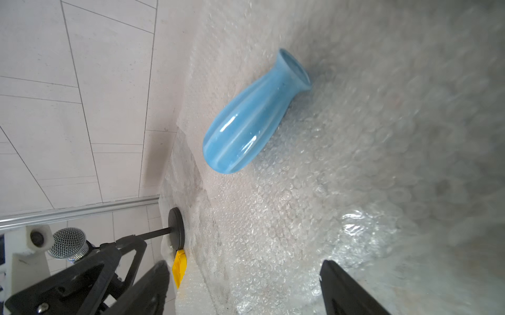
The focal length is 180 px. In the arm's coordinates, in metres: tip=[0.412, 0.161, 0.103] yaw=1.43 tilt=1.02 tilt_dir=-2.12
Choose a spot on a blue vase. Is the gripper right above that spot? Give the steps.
Blue vase: at (254, 114)
Spot straight below the gripper: (338, 223)
Error right in the image ≈ -0.049 m
Error up in the image ≈ 0.084 m
Image right, in the arm's axes = (cos(yaw), sin(yaw)) = (cos(1.43), sin(1.43)) = (0.140, 0.990)
Image up, in the arm's axes = (-sin(yaw), cos(yaw)) = (-0.990, 0.140)
Move = error right × image right + error up × image up = -0.049 × (0.140, 0.990) + 0.084 × (-0.990, 0.140) = (-0.090, -0.037) m
Goal = tip + move = (0.412, 0.161) + (-0.090, -0.037) = (0.322, 0.124) m
Distance to move = √((-0.090)² + (-0.037)²) = 0.097 m
Lined up (within 0.02 m)? 0.097 ≥ 0.02, so no
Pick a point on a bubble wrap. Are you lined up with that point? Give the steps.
Bubble wrap: at (301, 204)
Spot straight below the gripper: (338, 223)
Error right in the image ≈ -0.038 m
Error up in the image ≈ 0.005 m
Image right, in the arm's axes = (cos(yaw), sin(yaw)) = (cos(1.43), sin(1.43)) = (0.140, 0.990)
Image up, in the arm's axes = (-sin(yaw), cos(yaw)) = (-0.990, 0.140)
Move = error right × image right + error up × image up = -0.038 × (0.140, 0.990) + 0.005 × (-0.990, 0.140) = (-0.010, -0.037) m
Goal = tip + move = (0.412, 0.161) + (-0.010, -0.037) = (0.402, 0.124) m
Distance to move = √((-0.010)² + (-0.037)²) = 0.038 m
Lined up (within 0.02 m)? 0.038 ≥ 0.02, so no
